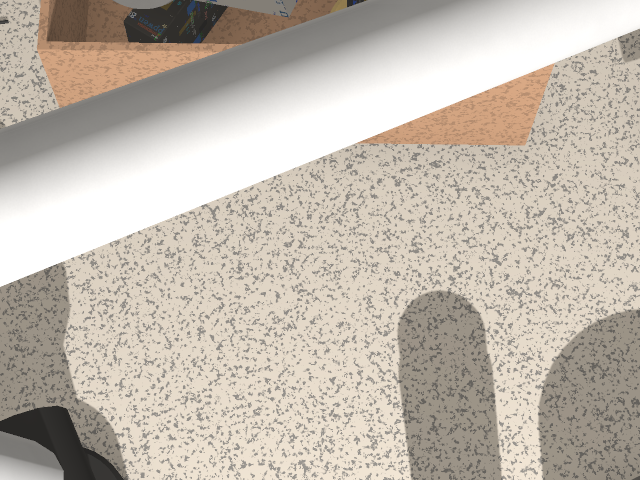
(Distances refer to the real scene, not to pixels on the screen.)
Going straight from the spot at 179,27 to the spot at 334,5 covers 13.7 centimeters.
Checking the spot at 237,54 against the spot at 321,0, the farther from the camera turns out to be the spot at 321,0.
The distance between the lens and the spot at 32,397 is 117.4 centimeters.
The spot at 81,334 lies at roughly 119.1 centimeters from the camera.
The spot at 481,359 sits 118.7 centimeters from the camera.
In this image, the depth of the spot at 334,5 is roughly 124.9 centimeters.
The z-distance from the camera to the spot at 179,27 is 120.1 centimeters.
